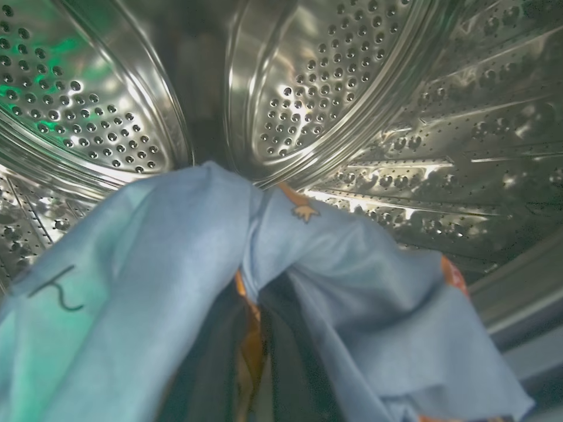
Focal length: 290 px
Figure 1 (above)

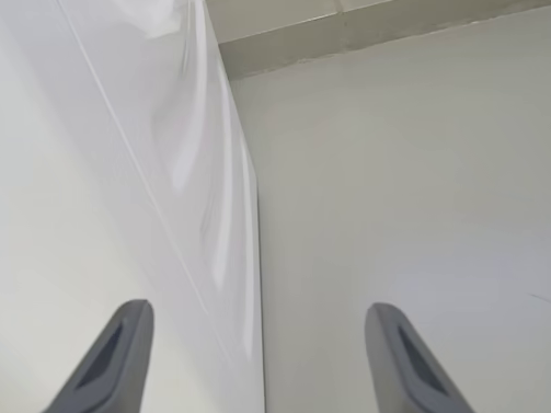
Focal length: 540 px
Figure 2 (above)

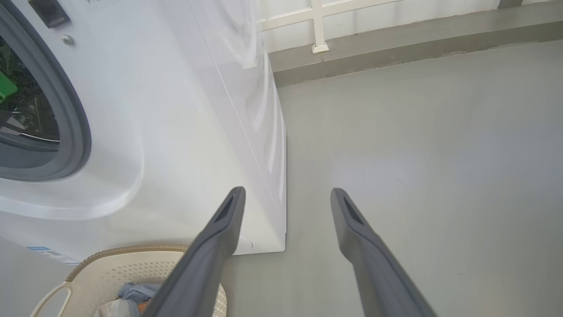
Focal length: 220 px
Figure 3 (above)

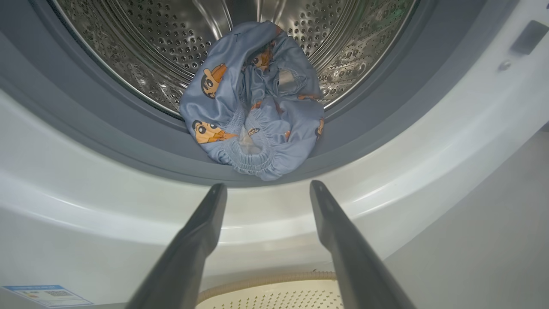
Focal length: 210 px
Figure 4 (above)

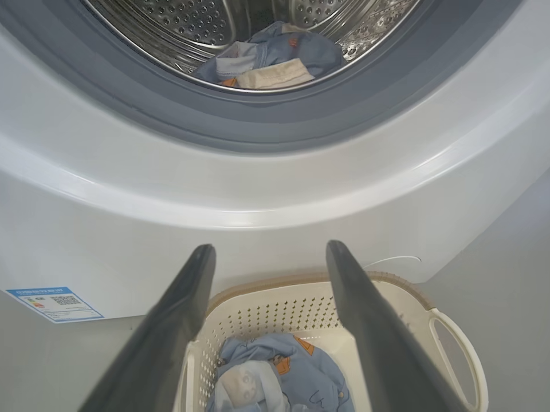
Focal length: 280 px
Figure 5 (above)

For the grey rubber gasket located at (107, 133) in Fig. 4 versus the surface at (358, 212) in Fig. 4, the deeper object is the surface at (358, 212) in Fig. 4.
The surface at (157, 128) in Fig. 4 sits 192 mm from the camera.
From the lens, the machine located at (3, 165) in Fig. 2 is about 195 mm away.
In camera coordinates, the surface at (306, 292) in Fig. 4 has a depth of 332 mm.
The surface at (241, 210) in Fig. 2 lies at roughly 536 mm from the camera.
